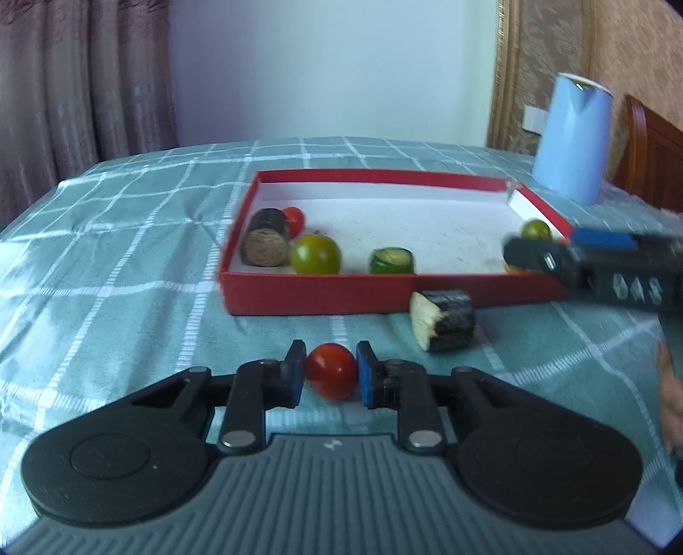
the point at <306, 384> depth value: 0.151 m
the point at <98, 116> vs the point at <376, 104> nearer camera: the point at <98, 116>
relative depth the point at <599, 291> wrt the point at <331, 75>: -0.874 m
